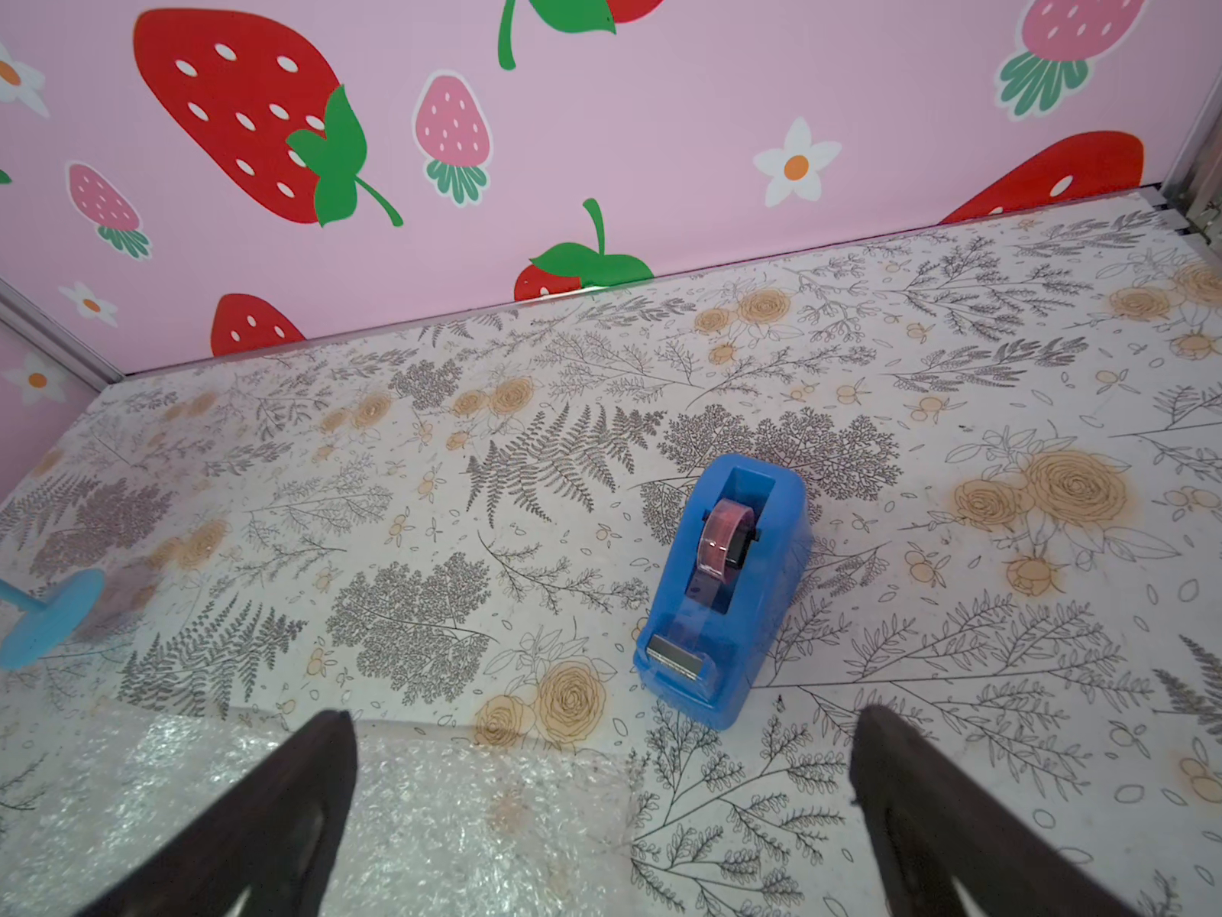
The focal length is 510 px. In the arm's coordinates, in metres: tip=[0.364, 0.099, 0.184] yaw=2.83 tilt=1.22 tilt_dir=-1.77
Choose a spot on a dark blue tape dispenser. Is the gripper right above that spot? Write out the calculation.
Dark blue tape dispenser: pixel (742, 542)
Where the gripper would land: (715, 861)
Error right in the image ~ 0.035 m
Error up in the image ~ 0.107 m
Image right, in the arm's axes = (cos(yaw), sin(yaw)) = (cos(2.83), sin(2.83)) = (-0.952, 0.307)
Image up, in the arm's axes = (-sin(yaw), cos(yaw)) = (-0.307, -0.952)
Move = error right * image right + error up * image up = 0.035 * (-0.952, 0.307) + 0.107 * (-0.307, -0.952) = (-0.066, -0.091) m
New position = tip + move = (0.364, 0.099) + (-0.066, -0.091) = (0.298, 0.008) m
Length of the move = sqrt((-0.066)**2 + (-0.091)**2) = 0.112 m
Lined up (within 0.02 m)? 0.112 >= 0.02, so no
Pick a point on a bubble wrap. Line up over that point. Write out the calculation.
Bubble wrap: pixel (478, 832)
Where the gripper would land: (715, 861)
Error right in the image ~ -0.112 m
Error up in the image ~ 0.012 m
Image right, in the arm's axes = (cos(yaw), sin(yaw)) = (cos(2.83), sin(2.83)) = (-0.952, 0.307)
Image up, in the arm's axes = (-sin(yaw), cos(yaw)) = (-0.307, -0.952)
Move = error right * image right + error up * image up = -0.112 * (-0.952, 0.307) + 0.012 * (-0.307, -0.952) = (0.103, -0.046) m
New position = tip + move = (0.364, 0.099) + (0.103, -0.046) = (0.467, 0.053) m
Length of the move = sqrt(0.103**2 + (-0.046)**2) = 0.113 m
Lined up to begin with (within 0.02 m)? 0.113 >= 0.02, so no
